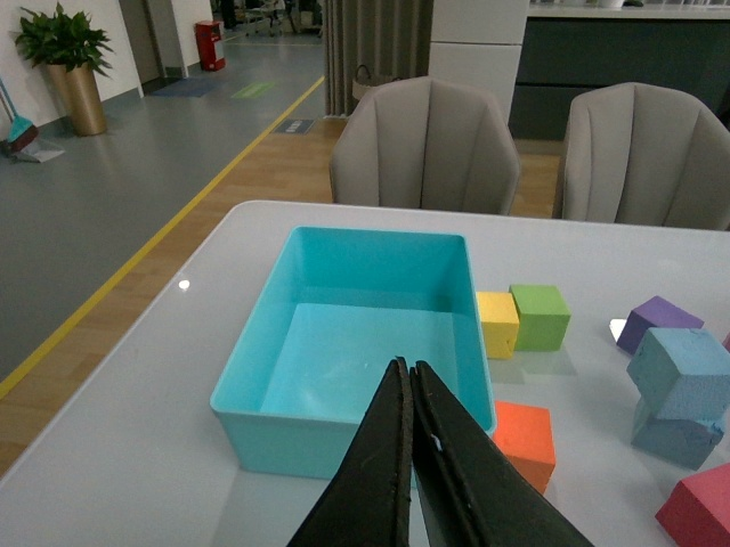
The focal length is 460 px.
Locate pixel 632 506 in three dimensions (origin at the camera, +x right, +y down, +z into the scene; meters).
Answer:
(0.248, 0.210, 0.417)

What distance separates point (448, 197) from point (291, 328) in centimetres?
58.7

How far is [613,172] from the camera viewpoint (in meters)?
1.022

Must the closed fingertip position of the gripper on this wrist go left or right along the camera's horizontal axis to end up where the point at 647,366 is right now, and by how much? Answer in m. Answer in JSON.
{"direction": "right", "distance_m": 0.266}

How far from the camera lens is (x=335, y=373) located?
55.3 cm

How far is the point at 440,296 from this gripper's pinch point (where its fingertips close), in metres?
0.573

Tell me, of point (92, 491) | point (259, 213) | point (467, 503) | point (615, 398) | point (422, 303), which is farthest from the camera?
point (259, 213)

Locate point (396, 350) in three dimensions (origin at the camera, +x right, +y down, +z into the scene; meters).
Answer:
(0.041, 0.090, 0.583)

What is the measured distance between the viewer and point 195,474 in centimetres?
44.8

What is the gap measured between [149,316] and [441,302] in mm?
422

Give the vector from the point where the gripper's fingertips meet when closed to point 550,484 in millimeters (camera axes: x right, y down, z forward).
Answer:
(170, 176, 333)

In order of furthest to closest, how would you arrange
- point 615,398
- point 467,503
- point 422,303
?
point 422,303, point 615,398, point 467,503

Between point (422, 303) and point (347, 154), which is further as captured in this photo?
point (347, 154)

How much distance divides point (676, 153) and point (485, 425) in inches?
37.23

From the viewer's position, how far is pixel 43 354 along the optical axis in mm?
1617

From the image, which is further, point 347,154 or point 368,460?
point 347,154

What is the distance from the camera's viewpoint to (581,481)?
1.438ft

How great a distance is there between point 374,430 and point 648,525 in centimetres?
45.8

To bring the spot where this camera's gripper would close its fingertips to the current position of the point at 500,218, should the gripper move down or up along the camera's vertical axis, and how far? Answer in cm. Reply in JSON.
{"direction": "up", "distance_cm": 14.6}

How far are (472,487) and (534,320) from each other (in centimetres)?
52.4

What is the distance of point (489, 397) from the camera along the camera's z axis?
1.254 ft

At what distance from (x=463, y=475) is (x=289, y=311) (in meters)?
0.560

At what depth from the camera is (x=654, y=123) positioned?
993 millimetres

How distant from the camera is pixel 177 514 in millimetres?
415

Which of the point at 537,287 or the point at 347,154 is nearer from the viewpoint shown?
the point at 537,287

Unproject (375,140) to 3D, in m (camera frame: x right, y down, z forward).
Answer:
(0.025, -0.308, 1.008)

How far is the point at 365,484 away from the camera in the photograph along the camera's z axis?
0.209 feet
